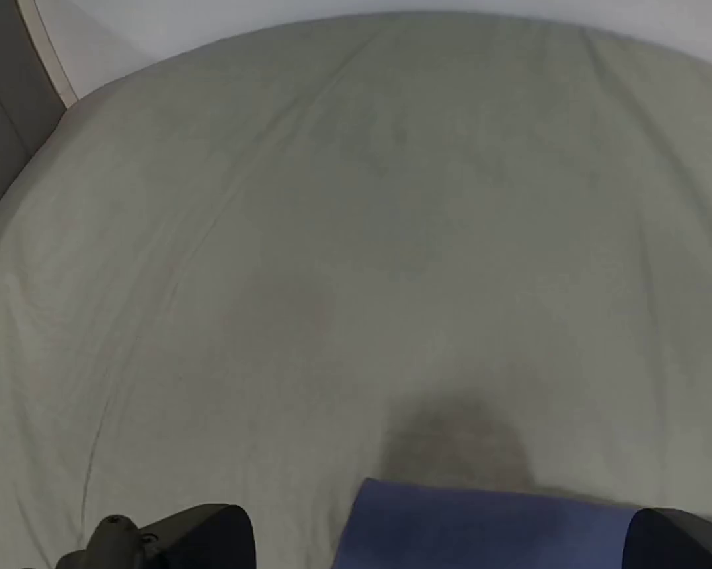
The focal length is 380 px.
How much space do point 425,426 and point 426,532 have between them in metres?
0.042

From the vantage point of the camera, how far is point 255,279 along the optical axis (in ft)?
0.669

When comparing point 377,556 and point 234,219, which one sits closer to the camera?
point 377,556

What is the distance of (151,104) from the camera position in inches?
16.95

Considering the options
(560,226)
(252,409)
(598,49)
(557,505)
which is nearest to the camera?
(557,505)

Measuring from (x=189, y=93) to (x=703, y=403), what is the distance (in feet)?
1.846

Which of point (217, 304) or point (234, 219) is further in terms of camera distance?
point (234, 219)

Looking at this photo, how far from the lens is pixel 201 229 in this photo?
0.240 metres

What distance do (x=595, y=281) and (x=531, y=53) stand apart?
1.133 feet

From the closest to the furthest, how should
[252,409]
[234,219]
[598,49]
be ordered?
1. [252,409]
2. [234,219]
3. [598,49]

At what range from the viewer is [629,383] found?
132 millimetres

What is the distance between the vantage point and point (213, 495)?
0.139m

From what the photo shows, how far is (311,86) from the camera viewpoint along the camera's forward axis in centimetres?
34.8

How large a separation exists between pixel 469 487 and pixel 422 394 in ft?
0.142

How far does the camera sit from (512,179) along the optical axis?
8.73 inches

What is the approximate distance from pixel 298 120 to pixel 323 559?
0.307m

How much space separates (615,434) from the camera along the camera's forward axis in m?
0.120

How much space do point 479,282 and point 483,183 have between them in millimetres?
79

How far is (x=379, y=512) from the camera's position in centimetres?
12.3

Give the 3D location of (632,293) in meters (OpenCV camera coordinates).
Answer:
(0.142, 0.000, 0.159)

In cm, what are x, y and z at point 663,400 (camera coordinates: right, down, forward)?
(13.6, 5.0, 12.3)

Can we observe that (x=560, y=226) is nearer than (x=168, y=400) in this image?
No

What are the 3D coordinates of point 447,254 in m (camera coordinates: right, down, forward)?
(0.047, -0.016, 0.192)
